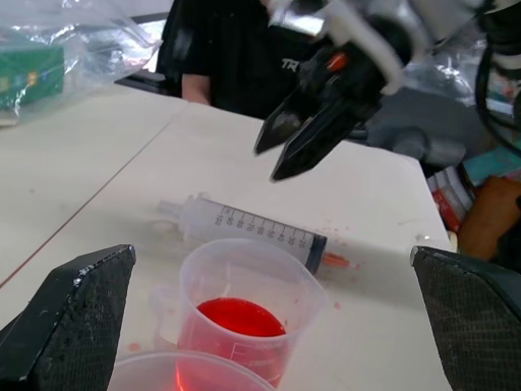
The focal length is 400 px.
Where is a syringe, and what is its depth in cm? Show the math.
Position in the image: (207, 220)
Edges: (159, 208), (324, 251)
Size in the image = √((324 - 159)² + (251 - 208)²) = 171 px
Actual size ≈ 15.9 cm
Distance from the camera = focal length · actual size / size in the image = 400 · 15.9 / 171 = 37.2 cm
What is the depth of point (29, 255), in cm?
30.1
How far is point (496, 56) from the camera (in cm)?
29.0
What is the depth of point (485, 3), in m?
0.252
